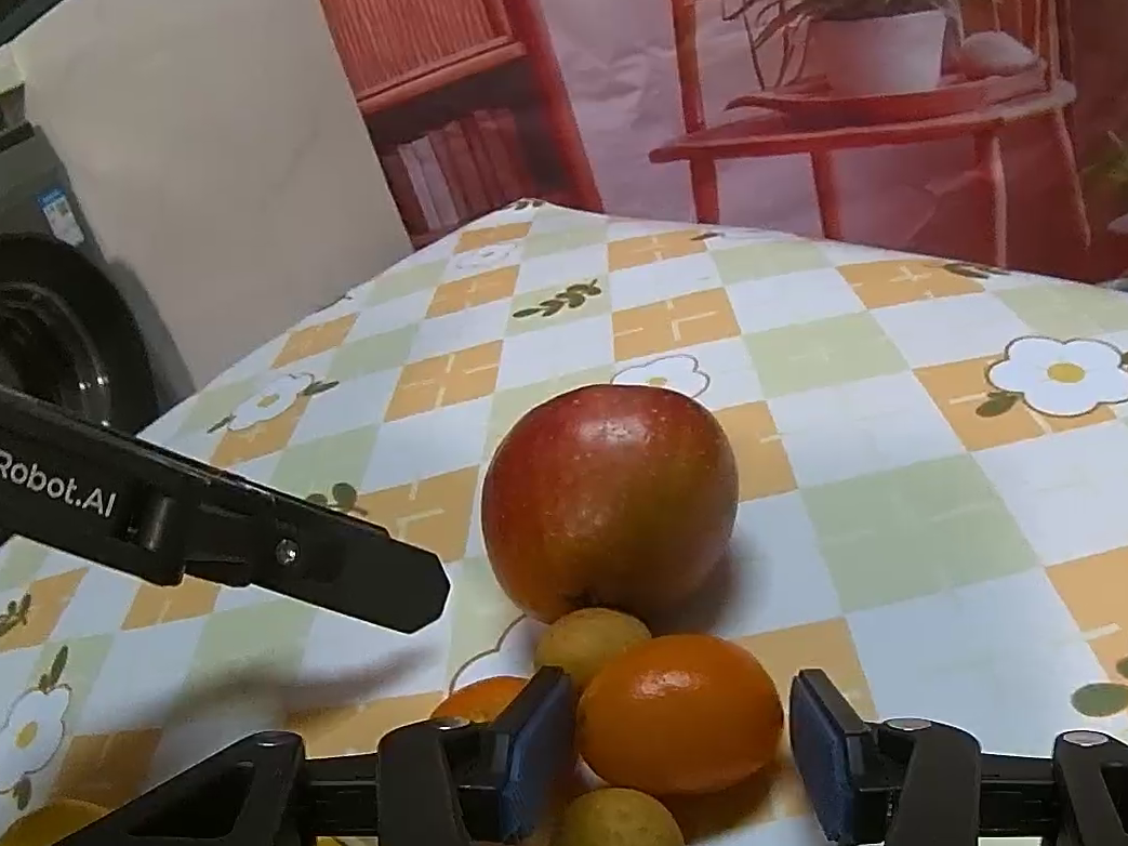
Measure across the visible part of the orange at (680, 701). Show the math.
True size ~ 3.4 cm
Edges: (680, 633), (680, 797)
Size in pixels = 797 - 633 = 164 px
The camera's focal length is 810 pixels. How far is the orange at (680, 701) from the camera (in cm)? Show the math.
Depth = focal length * true size / size in pixels = 810 * 3.4 / 164 = 16.8 cm
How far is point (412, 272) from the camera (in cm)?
53.8
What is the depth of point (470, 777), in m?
0.097
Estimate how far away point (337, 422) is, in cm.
36.9
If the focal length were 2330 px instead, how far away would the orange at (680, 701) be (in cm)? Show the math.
Depth = focal length * true size / size in pixels = 2330 * 3.4 / 164 = 48.3 cm
